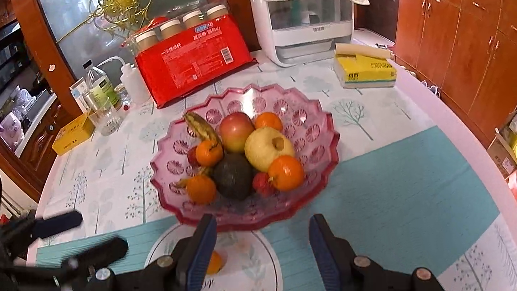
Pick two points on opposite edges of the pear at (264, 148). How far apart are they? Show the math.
True size ≈ 6.4 cm
Edge pixels: (247, 159), (285, 137)
Apparent size = sqrt((285 - 247)^2 + (159 - 137)^2) = 44 px
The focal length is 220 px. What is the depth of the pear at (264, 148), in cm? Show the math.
Distance from the camera = focal length * true size / apparent size = 220 * 6.4 / 44 = 32.0 cm
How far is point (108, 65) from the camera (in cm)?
51.5
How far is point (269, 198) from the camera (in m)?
0.291
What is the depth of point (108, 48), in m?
0.529
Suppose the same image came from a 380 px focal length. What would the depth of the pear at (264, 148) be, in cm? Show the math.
Distance from the camera = focal length * true size / apparent size = 380 * 6.4 / 44 = 55.3 cm
